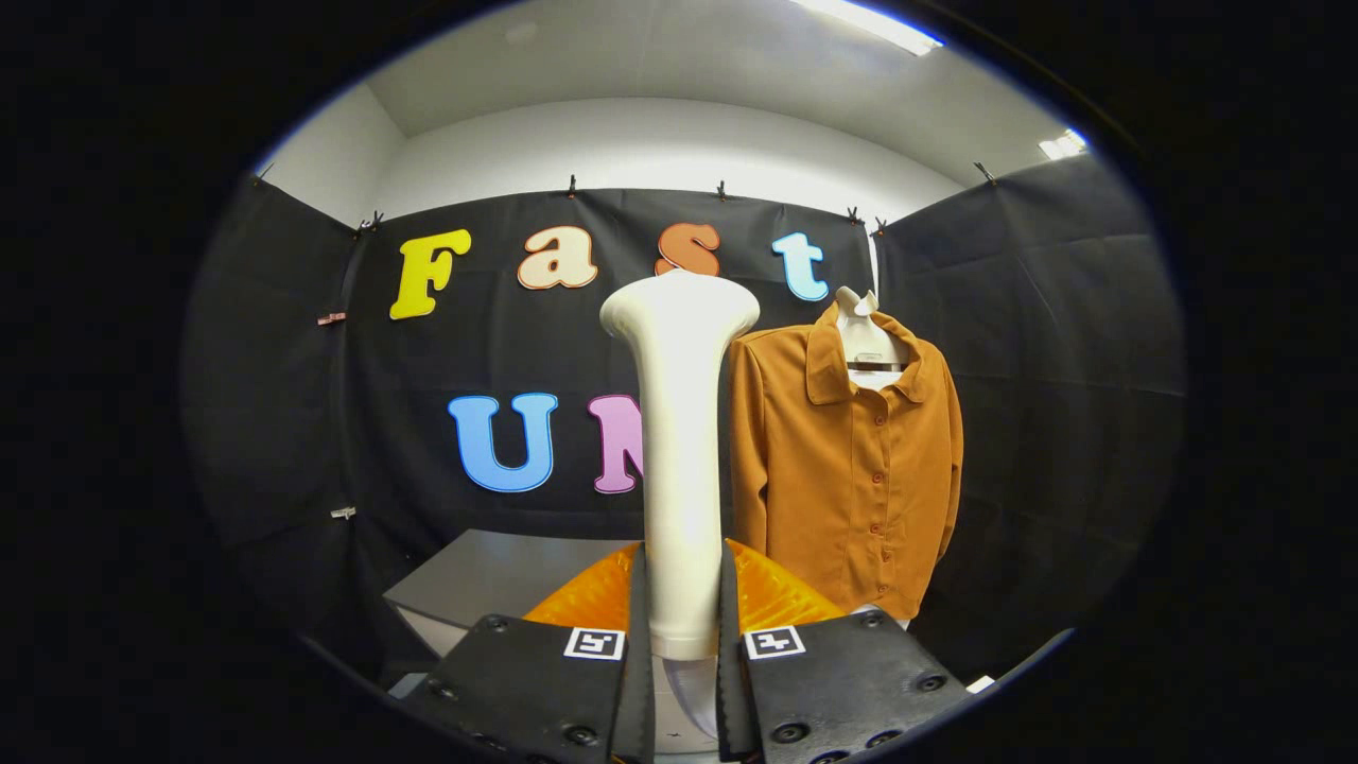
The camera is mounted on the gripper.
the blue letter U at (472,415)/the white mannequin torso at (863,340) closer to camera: the white mannequin torso
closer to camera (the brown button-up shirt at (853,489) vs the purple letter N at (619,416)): the brown button-up shirt
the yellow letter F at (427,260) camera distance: 29.9 inches
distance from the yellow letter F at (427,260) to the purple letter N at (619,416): 32.8 inches
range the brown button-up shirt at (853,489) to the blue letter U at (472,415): 36.2 inches
